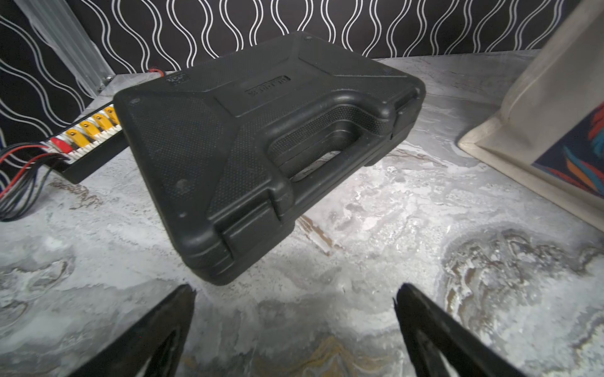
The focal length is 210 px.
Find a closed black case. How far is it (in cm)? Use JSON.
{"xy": [260, 146], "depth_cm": 14.2}
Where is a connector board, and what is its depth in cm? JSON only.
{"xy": [88, 130], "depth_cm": 22.5}
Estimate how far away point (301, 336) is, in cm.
13.0
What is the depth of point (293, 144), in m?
0.17
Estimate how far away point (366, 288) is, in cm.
14.5
